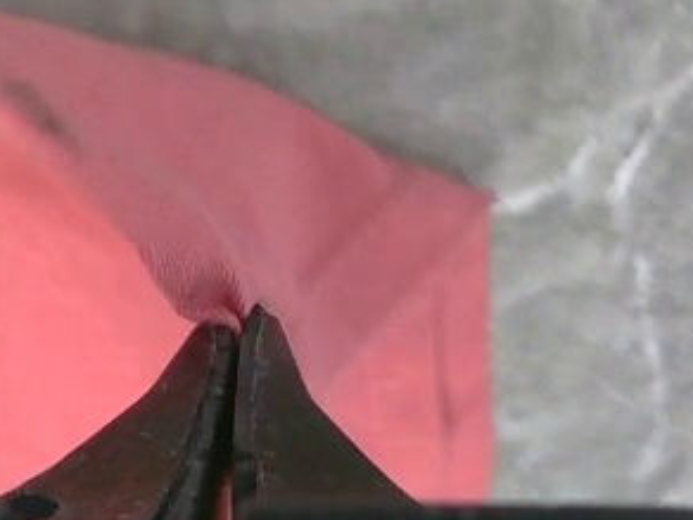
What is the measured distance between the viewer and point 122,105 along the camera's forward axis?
195 millimetres

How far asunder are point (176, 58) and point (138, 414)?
115mm

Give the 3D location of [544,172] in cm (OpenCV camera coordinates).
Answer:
(5.1, -2.3, 24.5)

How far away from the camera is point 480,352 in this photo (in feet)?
0.86

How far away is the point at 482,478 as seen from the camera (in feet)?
0.94

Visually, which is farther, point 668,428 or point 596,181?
point 668,428

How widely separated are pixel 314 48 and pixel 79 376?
96 mm

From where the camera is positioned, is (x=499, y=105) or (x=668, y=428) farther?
(x=668, y=428)

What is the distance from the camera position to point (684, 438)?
312 mm

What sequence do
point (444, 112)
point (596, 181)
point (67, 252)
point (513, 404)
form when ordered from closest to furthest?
point (67, 252), point (444, 112), point (596, 181), point (513, 404)

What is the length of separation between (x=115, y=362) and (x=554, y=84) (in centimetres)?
12.8

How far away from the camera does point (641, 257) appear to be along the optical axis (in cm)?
27.0

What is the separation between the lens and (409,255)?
24.0cm

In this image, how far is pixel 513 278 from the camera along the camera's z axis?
0.844 feet

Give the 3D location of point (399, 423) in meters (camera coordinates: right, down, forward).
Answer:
(0.014, 0.045, 0.264)

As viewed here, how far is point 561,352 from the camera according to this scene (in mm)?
276

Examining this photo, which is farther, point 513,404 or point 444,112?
point 513,404

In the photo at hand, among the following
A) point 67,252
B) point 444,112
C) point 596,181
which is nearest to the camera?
point 67,252

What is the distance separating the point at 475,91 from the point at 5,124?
0.11 m

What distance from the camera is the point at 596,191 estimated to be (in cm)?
25.4

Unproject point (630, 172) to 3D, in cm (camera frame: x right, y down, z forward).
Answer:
(7.5, -2.4, 25.4)

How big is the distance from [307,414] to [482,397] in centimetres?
17.8

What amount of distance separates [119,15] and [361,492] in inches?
5.47
